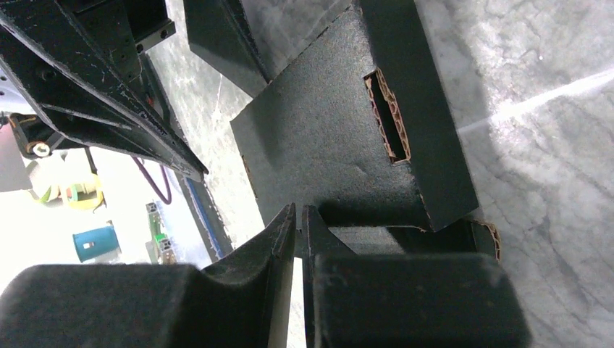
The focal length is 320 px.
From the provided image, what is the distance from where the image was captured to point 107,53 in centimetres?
16.8

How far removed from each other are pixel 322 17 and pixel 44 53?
115mm

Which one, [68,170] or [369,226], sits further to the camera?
[68,170]

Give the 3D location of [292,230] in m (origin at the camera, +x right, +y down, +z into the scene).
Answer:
(-0.009, 0.025, 0.132)

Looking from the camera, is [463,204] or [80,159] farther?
[80,159]

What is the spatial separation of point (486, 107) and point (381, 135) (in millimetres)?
35

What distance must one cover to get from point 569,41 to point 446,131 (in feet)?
0.129

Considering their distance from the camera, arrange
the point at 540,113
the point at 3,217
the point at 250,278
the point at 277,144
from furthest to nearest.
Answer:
the point at 3,217 > the point at 277,144 > the point at 540,113 > the point at 250,278

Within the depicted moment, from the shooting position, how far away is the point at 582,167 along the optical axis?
85 mm

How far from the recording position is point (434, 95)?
10.7 centimetres

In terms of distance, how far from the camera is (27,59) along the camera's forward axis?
13.0 centimetres

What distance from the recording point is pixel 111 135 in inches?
6.65

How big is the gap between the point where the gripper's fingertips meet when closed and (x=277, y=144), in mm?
37

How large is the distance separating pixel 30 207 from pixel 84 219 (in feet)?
1.306

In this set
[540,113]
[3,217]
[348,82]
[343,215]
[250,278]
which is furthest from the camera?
[3,217]

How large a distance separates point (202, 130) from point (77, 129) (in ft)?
0.646

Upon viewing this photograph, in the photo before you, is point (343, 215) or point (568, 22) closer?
point (568, 22)

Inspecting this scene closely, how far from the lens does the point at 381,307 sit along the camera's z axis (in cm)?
3.1

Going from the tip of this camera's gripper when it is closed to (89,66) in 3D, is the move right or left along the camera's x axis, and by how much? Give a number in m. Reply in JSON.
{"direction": "left", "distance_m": 0.085}

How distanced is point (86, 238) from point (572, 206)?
10.061ft

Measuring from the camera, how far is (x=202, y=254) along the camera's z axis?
51.7cm

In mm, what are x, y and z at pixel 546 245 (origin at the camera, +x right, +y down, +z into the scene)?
(73, 23, 97)

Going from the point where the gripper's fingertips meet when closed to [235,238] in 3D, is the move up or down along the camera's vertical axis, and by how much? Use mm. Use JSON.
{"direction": "down", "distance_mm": 57}

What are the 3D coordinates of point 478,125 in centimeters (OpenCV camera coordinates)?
(5.6, -1.6, 10.5)

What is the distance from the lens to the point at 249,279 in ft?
0.204

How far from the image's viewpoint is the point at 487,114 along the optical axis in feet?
0.334

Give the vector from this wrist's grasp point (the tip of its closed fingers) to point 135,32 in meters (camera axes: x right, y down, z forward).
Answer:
(-0.101, -0.103, 0.039)
